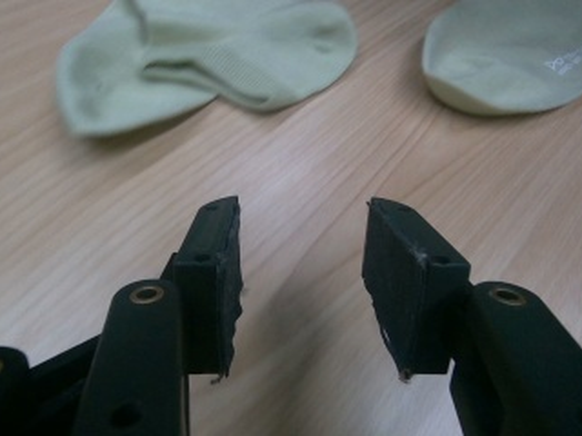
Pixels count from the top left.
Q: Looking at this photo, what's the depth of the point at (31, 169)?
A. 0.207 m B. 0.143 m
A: B
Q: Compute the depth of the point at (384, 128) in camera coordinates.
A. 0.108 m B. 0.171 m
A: B
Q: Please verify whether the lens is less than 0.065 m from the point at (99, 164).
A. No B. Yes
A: A
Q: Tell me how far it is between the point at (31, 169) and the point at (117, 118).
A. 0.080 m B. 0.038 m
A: B
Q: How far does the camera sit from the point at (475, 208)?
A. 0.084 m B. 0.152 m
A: B
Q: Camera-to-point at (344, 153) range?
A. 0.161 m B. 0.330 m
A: A
